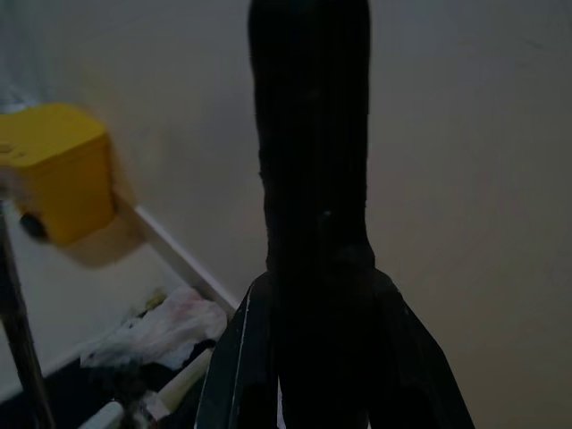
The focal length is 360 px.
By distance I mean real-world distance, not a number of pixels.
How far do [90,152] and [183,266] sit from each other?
1.120ft

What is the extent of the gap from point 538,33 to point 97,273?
910 millimetres

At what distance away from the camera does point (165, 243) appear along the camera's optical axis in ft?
2.818

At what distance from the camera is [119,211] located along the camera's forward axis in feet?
3.220

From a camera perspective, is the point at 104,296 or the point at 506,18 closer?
the point at 506,18

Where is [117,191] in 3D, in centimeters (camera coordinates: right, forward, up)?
(-43.7, 94.2, 4.4)

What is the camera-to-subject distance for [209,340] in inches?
29.39

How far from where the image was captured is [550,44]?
24.9 cm

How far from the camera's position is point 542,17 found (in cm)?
24.6

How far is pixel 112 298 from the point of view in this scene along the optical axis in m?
0.816

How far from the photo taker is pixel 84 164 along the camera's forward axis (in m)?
0.840

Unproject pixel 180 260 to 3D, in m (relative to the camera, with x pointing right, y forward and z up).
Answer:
(-0.243, 0.840, -0.120)

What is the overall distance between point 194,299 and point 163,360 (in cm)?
12.9

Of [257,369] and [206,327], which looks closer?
[257,369]

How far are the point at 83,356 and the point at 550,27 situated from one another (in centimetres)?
84.5

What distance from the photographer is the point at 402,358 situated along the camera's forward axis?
0.065 m

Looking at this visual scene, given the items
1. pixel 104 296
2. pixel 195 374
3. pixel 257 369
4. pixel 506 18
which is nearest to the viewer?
pixel 257 369

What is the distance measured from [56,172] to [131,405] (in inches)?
20.17

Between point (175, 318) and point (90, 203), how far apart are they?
0.389 metres

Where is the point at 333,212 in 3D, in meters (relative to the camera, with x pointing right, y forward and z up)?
(0.009, 0.064, -0.001)

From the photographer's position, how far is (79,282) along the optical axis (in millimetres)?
833

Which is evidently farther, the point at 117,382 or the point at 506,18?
the point at 117,382

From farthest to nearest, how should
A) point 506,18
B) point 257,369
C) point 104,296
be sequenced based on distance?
point 104,296, point 506,18, point 257,369
